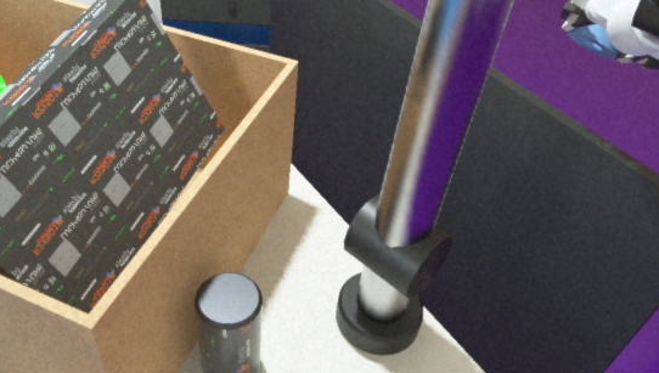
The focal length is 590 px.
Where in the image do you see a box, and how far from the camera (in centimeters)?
(73,157), 52.2 centimeters

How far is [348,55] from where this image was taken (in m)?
1.140

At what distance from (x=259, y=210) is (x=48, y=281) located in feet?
0.938

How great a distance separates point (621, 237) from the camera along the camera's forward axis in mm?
798

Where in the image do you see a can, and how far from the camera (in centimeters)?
(229, 328), 54.4 centimeters

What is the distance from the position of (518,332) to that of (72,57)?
835mm

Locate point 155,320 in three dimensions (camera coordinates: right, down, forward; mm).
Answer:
(-159, 121, 523)

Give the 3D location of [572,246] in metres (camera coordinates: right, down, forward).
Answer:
(0.338, 0.083, 0.869)

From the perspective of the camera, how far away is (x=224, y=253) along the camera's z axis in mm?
653

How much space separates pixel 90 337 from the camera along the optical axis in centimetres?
42.6

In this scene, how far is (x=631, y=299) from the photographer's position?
0.822 metres

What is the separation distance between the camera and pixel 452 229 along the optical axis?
1072 mm

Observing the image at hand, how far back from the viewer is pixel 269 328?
2.253ft

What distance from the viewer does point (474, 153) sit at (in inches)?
37.76
